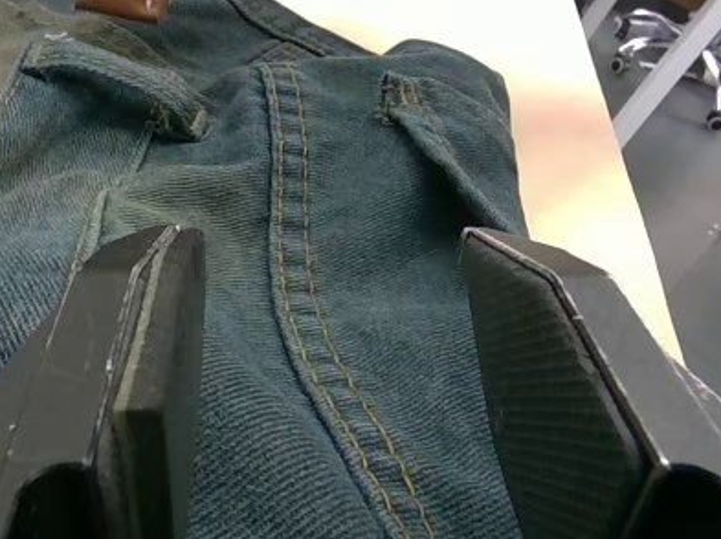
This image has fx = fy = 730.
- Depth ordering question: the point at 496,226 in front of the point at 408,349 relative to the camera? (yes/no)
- No
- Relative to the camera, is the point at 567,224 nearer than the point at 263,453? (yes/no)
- No
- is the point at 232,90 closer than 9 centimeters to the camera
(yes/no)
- No
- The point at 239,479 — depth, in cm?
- ~9.6 centimeters
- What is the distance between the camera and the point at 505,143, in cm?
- ~21.1 centimeters
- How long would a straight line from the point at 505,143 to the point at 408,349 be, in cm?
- ~9.7 centimeters
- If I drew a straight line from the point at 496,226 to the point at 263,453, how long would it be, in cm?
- ~8.1 centimeters
